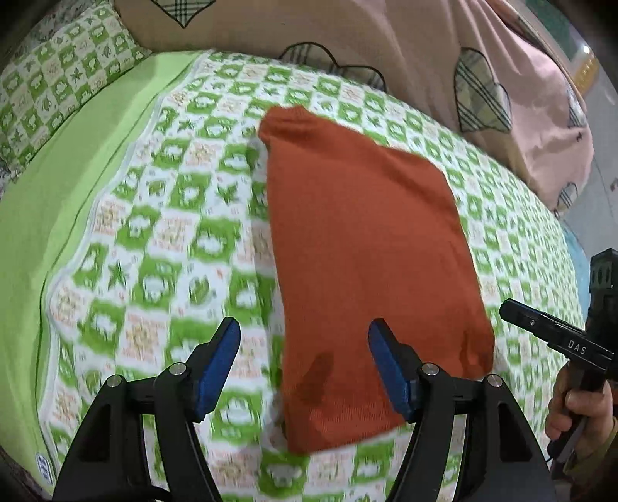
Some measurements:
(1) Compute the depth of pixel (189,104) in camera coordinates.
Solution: 10.0 inches.
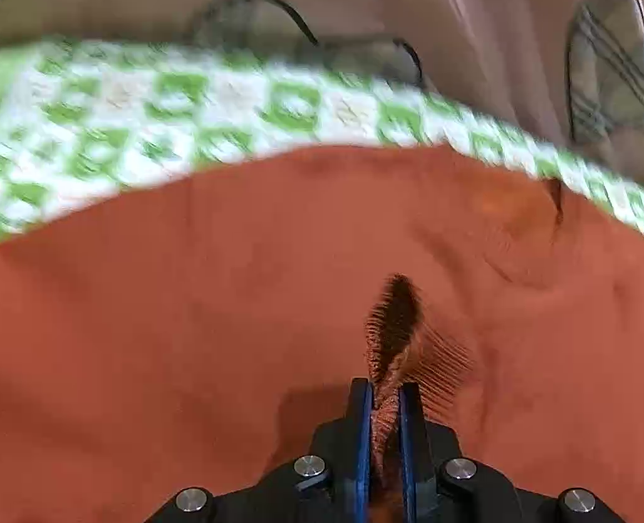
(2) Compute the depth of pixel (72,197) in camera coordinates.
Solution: 6.1 inches.
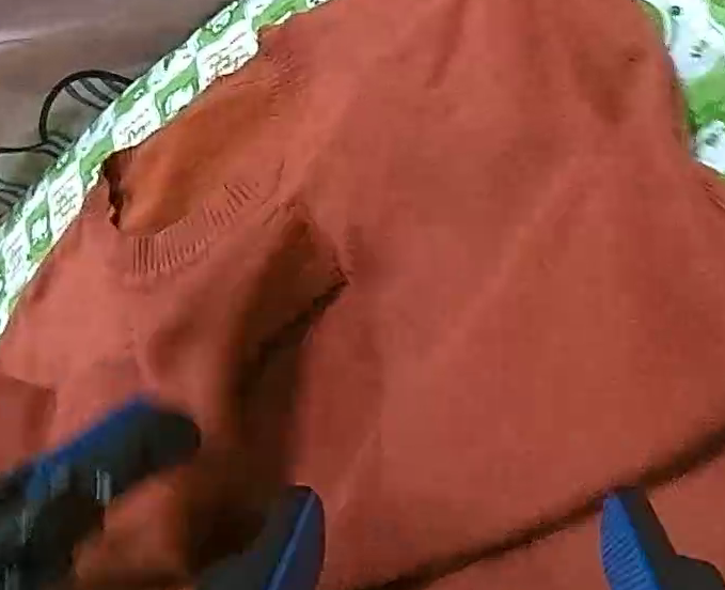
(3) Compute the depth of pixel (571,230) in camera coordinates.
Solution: 6.2 inches.
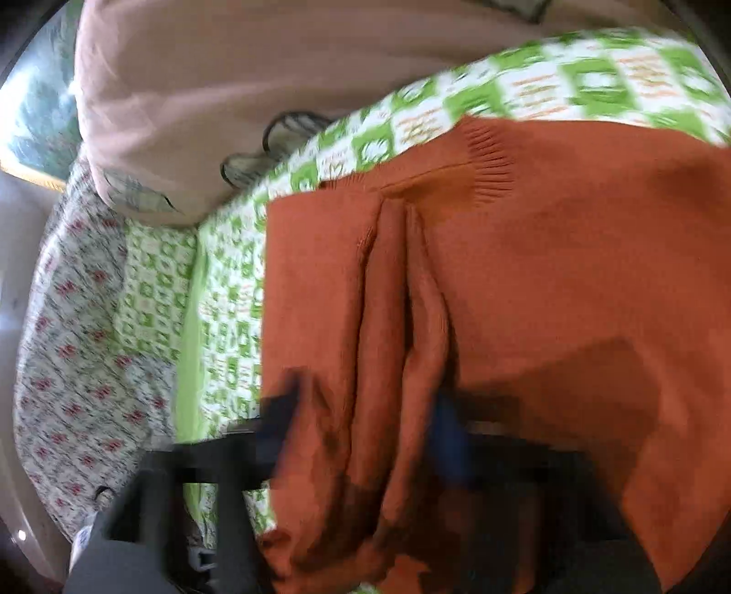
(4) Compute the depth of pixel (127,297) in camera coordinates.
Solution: 17.2 inches.
